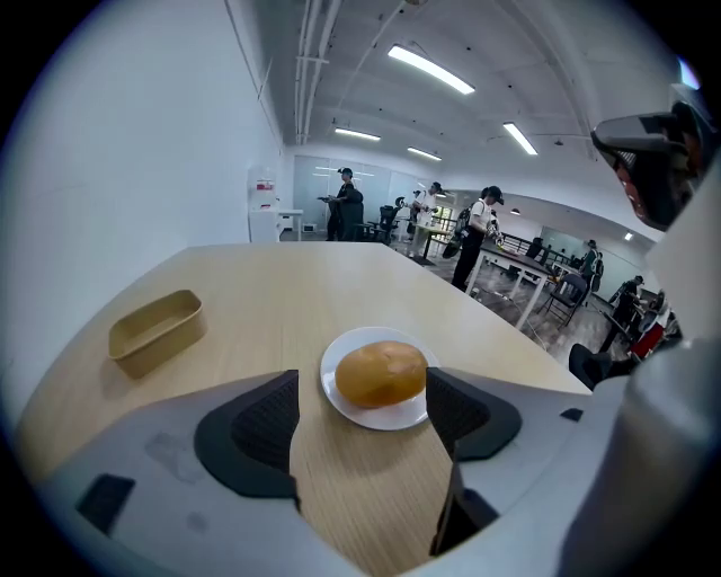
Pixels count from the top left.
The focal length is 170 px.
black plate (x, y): No black plate visible
